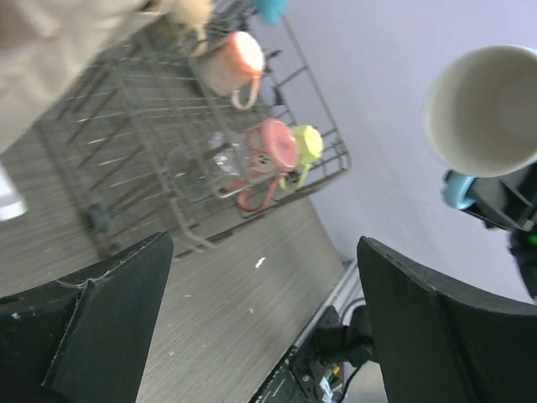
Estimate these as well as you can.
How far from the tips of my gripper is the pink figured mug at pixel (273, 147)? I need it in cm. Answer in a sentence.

The straight-line distance between the gripper tips and the pink figured mug at pixel (273, 147) is 33.5cm.

